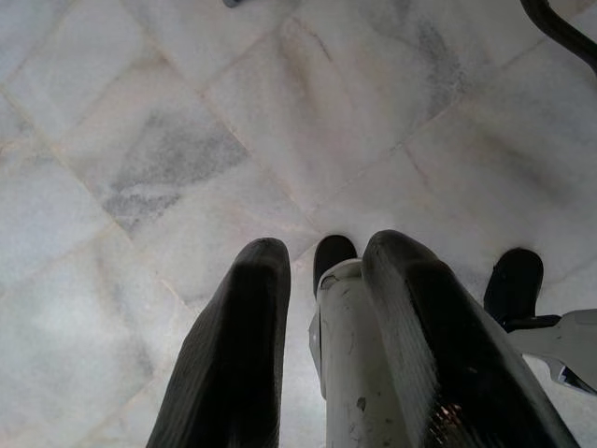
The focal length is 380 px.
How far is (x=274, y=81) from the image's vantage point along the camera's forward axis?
2.117ft

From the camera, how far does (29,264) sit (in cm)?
67.9

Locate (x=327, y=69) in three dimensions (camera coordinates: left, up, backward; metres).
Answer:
(-0.049, 0.258, -0.639)

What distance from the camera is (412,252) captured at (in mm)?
81

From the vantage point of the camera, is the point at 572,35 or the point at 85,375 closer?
the point at 572,35

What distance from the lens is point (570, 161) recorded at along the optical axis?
61.0 cm

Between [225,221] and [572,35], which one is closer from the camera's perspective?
[572,35]

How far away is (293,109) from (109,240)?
390 mm

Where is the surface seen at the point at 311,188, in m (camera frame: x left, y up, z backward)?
(-0.022, 0.059, -0.639)

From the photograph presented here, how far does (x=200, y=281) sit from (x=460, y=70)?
21.99 inches

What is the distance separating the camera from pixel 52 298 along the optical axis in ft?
2.216

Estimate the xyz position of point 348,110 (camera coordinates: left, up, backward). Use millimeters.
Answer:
(-84, 188, -636)

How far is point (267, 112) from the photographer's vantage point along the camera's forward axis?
0.645 metres

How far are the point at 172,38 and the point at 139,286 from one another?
1.419ft

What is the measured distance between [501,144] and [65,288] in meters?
0.782

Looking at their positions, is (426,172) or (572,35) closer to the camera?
(572,35)

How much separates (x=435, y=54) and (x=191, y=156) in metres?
0.443

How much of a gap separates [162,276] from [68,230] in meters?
0.188

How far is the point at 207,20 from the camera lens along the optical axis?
0.655 meters

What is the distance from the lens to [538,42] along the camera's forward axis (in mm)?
614

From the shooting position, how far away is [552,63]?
0.612 meters
